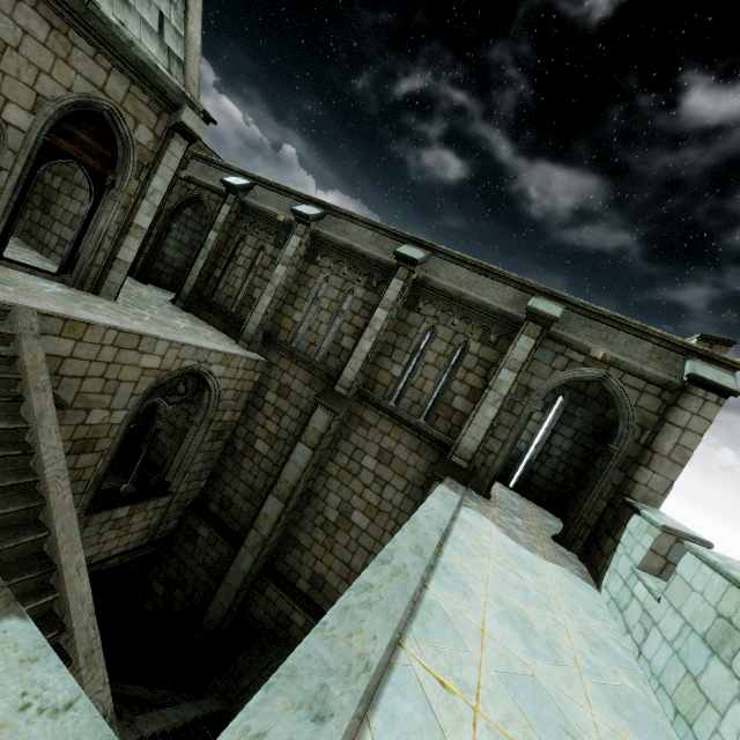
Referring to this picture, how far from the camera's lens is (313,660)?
2.33 meters

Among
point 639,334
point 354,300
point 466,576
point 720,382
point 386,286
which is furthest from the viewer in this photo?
point 354,300

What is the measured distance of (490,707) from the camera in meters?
2.83

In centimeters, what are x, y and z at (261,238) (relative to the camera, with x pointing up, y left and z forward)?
(441, 364, 1245)

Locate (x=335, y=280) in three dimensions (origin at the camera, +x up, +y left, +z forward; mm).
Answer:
(2744, 1044, 11328)

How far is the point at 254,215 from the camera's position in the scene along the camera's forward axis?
12.5m

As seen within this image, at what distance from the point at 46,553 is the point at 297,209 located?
9784mm

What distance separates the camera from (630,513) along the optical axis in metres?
7.09

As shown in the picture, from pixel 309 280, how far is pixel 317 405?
406cm

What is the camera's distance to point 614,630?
5367 millimetres

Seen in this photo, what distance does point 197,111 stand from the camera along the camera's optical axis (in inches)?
328

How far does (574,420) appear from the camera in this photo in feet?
37.6

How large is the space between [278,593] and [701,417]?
11092 mm

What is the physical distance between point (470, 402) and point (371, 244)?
5405 millimetres

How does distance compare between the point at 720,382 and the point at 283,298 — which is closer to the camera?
the point at 720,382

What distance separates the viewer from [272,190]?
12305 mm

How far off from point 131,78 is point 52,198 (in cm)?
482

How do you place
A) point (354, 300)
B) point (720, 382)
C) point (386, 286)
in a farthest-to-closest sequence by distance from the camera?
point (354, 300) > point (386, 286) > point (720, 382)

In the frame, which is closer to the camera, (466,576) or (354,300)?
(466,576)

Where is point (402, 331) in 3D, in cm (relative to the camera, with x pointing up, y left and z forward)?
(109, -93, 1043)

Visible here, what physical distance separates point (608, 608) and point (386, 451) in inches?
221

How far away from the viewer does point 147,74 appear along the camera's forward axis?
7426 mm

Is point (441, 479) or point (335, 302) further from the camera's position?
point (335, 302)
